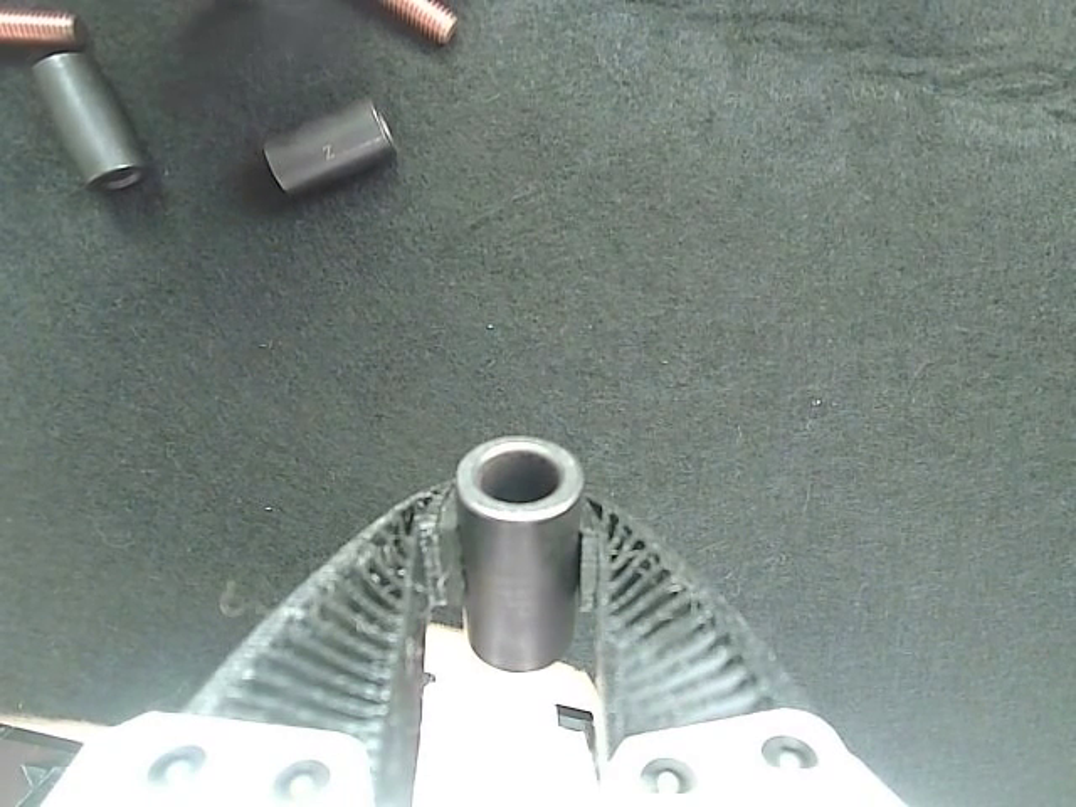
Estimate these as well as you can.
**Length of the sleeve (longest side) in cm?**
~4.1 centimeters

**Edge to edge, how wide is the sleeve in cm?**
~1.9 centimeters

